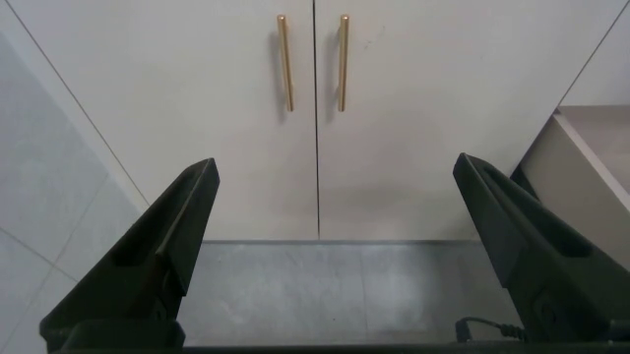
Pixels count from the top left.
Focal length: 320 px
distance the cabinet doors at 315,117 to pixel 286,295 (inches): 20.7
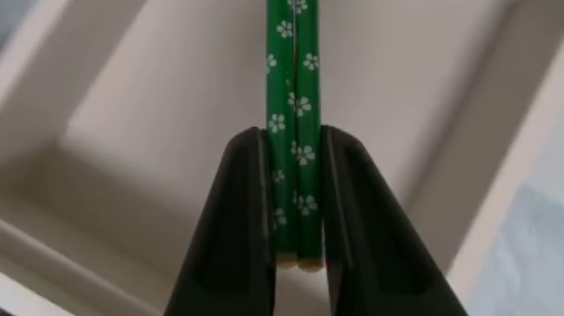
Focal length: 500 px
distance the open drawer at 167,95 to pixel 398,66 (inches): 9.1
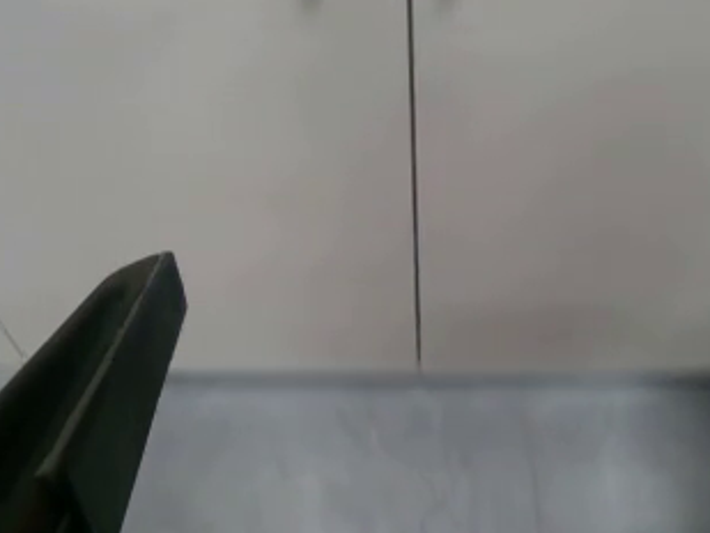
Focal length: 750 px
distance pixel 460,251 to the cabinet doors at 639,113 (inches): 7.1
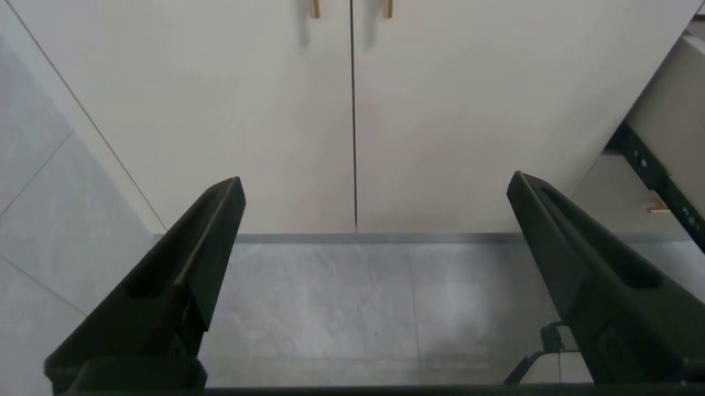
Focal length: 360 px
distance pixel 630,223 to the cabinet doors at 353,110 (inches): 24.9
